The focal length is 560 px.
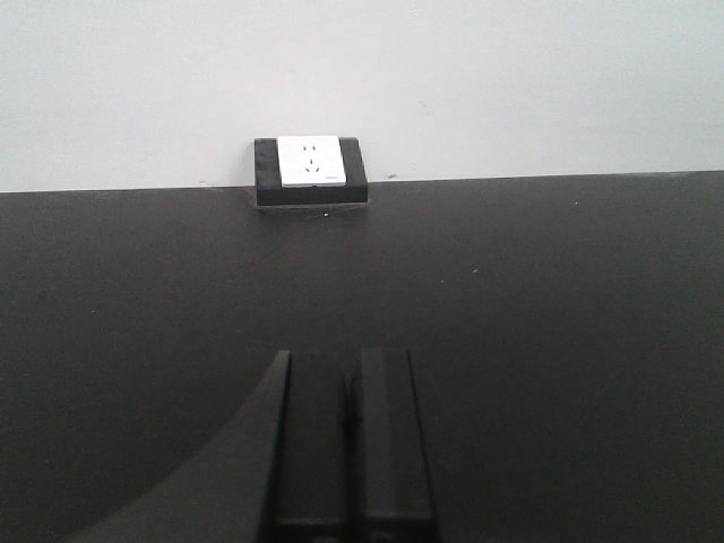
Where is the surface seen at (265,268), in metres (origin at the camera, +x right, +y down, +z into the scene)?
(-0.086, 0.021, 0.576)

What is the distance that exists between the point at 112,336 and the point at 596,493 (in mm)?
367

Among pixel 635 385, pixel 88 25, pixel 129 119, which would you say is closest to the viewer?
pixel 635 385

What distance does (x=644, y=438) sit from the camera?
14.35 inches

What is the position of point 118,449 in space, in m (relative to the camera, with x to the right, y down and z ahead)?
(-0.142, 0.124, 0.347)

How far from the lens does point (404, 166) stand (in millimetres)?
848

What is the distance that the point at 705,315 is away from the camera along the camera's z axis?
510 millimetres

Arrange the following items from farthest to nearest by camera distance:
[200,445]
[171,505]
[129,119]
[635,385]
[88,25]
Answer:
[129,119] → [88,25] → [635,385] → [200,445] → [171,505]

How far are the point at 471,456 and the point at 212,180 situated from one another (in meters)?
0.58

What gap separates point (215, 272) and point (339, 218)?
19.6 cm

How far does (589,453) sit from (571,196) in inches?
20.47

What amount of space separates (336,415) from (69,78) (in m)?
0.76

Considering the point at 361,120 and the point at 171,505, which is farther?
the point at 361,120

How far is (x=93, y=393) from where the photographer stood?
0.40 m

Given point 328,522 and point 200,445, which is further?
point 200,445

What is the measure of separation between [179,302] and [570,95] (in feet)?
2.14

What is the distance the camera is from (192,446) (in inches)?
13.83

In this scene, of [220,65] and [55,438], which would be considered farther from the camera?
[220,65]

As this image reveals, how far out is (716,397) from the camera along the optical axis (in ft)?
1.33

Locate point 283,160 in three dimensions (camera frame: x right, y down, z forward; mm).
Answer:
(-89, -120, 758)

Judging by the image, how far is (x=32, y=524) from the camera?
0.30m

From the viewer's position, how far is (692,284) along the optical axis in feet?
1.84

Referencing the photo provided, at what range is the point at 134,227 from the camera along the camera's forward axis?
26.15 inches
